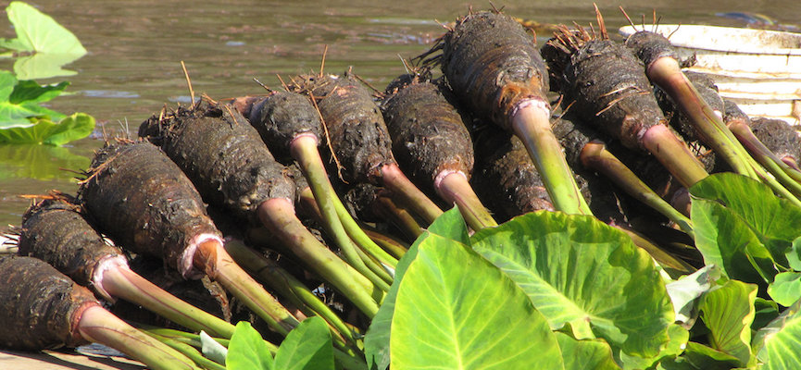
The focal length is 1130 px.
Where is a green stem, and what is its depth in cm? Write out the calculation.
Location: (329, 205)
Edge pixels: (297, 137), (384, 290)
Apparent size = sqrt((384 - 297)^2 + (290 - 137)^2) = 176 px
Actual size ≈ 22.3 cm
Distance from the camera = focal length * actual size / apparent size = 1130 * 22.3 / 176 = 143.2 cm
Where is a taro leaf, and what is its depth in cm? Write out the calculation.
Location: (584, 278)
Edge pixels: (481, 230), (666, 326)
Apparent size = sqrt((666 - 481)^2 + (326 - 230)^2) = 208 px
Actual size ≈ 21.7 cm
Distance from the camera = focal length * actual size / apparent size = 1130 * 21.7 / 208 = 117.9 cm
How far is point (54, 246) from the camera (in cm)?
142.0
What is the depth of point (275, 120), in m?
1.516
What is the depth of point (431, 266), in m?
1.065
